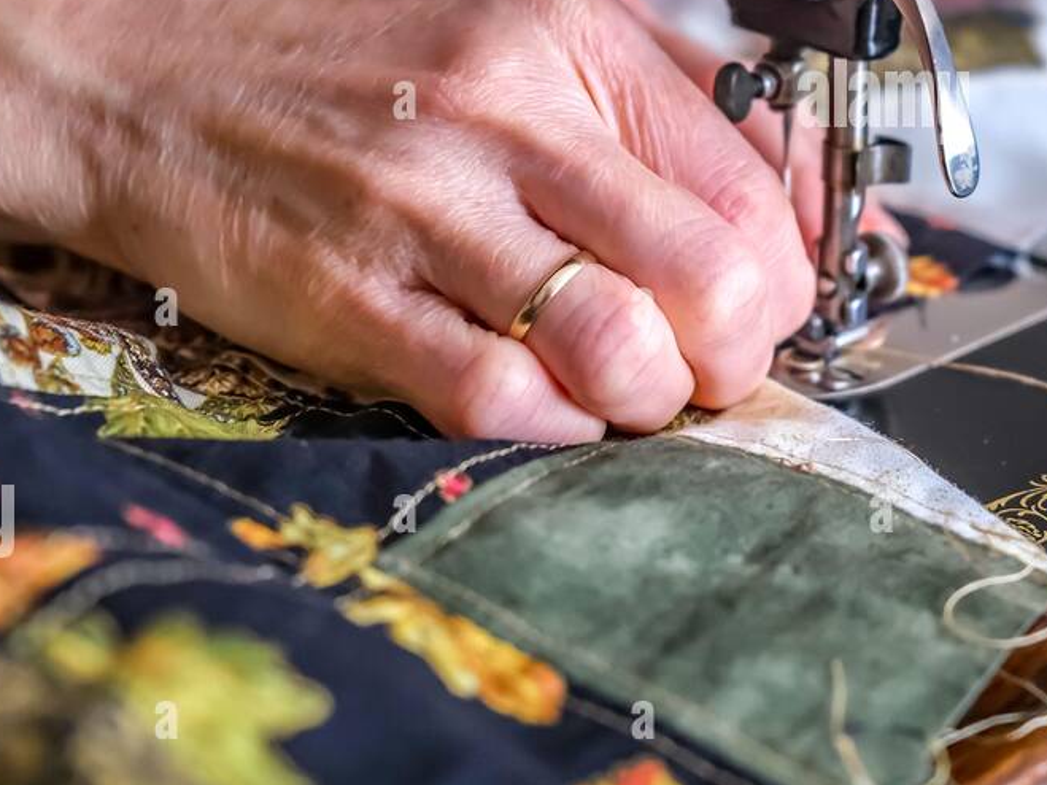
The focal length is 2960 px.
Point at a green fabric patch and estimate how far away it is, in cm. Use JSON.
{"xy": [736, 604], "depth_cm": 42.7}
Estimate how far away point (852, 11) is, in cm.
51.7
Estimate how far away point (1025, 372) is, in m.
0.528
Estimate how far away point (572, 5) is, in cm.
50.0
